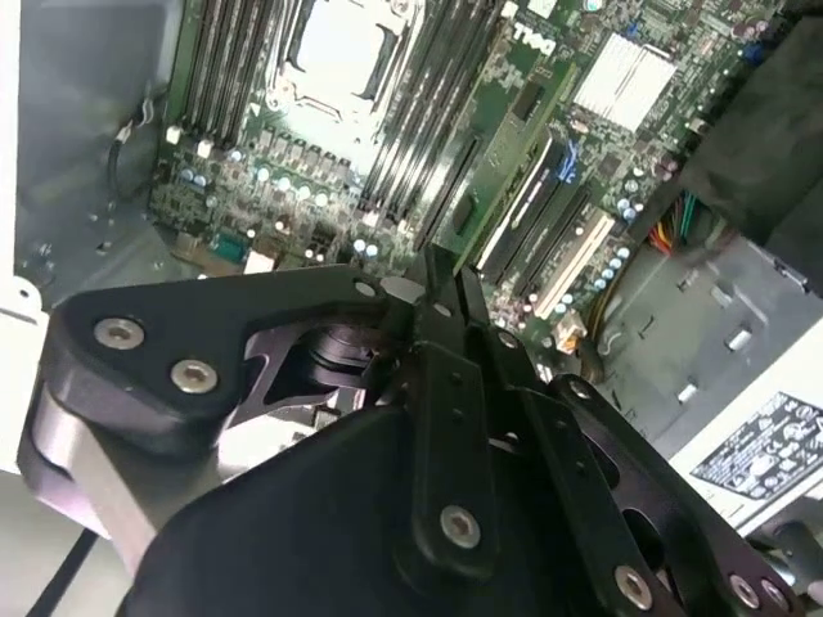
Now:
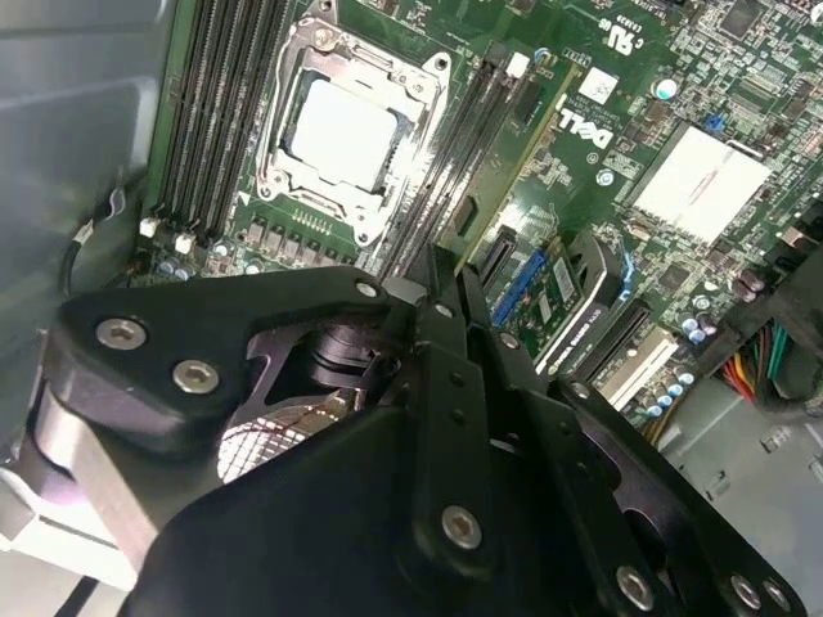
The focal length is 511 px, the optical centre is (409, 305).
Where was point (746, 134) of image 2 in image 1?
[657, 40]
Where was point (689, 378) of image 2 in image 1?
[626, 252]
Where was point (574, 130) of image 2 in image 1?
[525, 41]
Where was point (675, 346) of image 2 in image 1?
[612, 222]
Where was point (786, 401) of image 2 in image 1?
[692, 245]
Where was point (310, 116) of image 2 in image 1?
[312, 32]
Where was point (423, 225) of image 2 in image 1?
[406, 127]
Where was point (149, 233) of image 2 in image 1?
[174, 140]
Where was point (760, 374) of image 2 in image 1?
[675, 233]
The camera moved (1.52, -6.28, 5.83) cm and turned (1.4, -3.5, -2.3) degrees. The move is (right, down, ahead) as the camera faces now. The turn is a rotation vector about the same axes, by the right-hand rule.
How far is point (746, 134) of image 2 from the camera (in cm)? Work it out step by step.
Same point in image 1: (657, 40)
Lens distortion: small
Corrected for the turn = (657, 40) rotated by (-1.4, 3.5, 2.3) degrees = (704, 58)
Disparity in y = 58 − 134 = -76 px
Pixels from centre = 58 − 305 = -247 px
Depth = (focal length × move down − pixels from centre × move ahead) ÷ disparity = (511 × (-6.28) − (-247) × 5.83) ÷ (-76) = (-3209.08 − (-1440.01)) ÷ (-76) = -1769.07 ÷ (-76) = 23.3 cm
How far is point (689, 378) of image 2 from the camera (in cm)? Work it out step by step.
Same point in image 1: (626, 252)
Lens distortion: small
Corrected for the turn = (626, 252) rotated by (-1.4, 3.5, 2.3) degrees = (665, 273)
Disparity in y = 273 − 378 = -105 px
Pixels from centre = 273 − 305 = -32 px
Depth = (focal length × move down − pixels from centre × move ahead) ÷ disparity = (511 × (-6.28) − (-32) × 5.83) ÷ (-105) = (-3209.08 − (-186.56)) ÷ (-105) = -3022.52 ÷ (-105) = 28.8 cm
